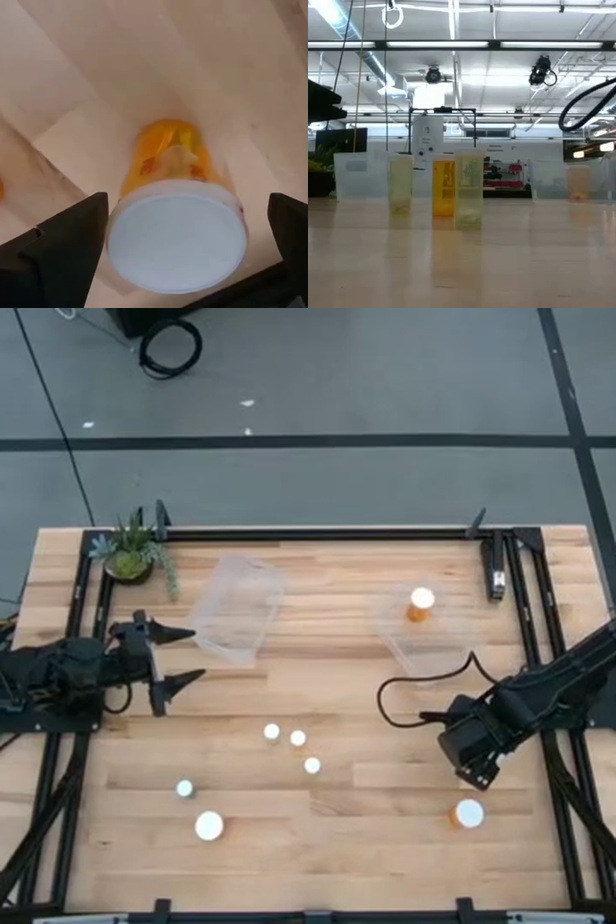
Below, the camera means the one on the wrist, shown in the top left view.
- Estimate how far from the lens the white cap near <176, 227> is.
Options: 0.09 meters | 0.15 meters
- 0.09 meters
